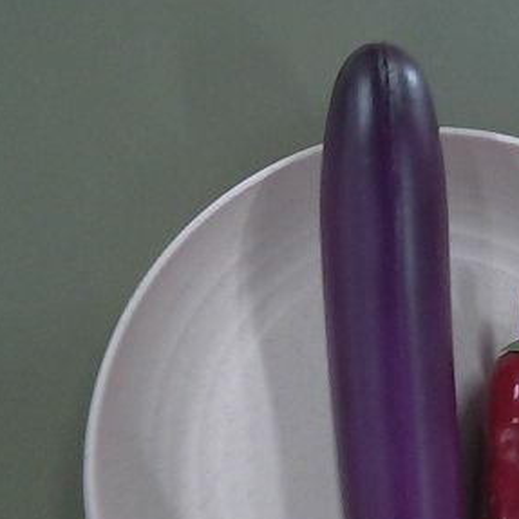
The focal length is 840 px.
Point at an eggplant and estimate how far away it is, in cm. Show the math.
Location: (384, 169)
Edges: (331, 386), (452, 379)
Apparent size = √((452 − 331)² + (386 − 379)²) = 121 px
True size ≈ 3.7 cm
Depth = focal length × true size ÷ apparent size = 840 × 3.7 ÷ 121 = 25.7 cm
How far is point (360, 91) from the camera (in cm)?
25.0
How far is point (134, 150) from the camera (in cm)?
30.6
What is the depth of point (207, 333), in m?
0.287
